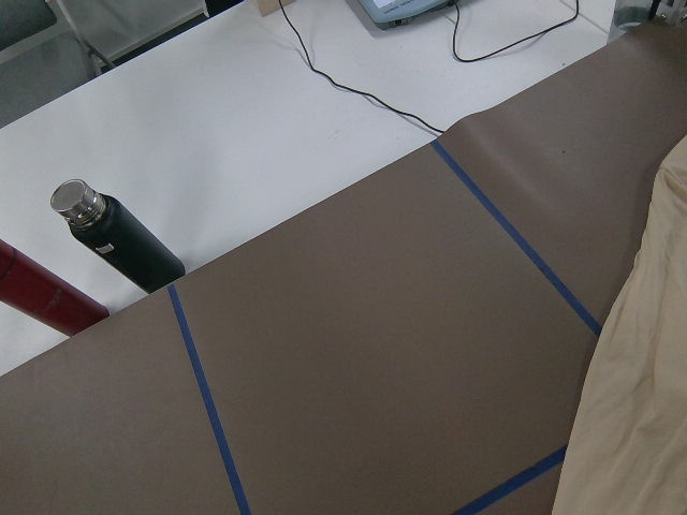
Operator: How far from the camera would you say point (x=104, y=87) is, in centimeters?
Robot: Maybe 107.1 centimeters.
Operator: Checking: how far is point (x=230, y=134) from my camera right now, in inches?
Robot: Point (x=230, y=134) sits about 36.3 inches away.
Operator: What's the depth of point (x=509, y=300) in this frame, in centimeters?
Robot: About 54.8 centimeters.
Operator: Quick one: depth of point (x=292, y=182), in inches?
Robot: 32.7 inches.
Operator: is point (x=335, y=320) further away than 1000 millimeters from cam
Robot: No.
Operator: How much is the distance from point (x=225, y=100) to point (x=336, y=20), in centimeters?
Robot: Estimated: 28.1 centimeters.
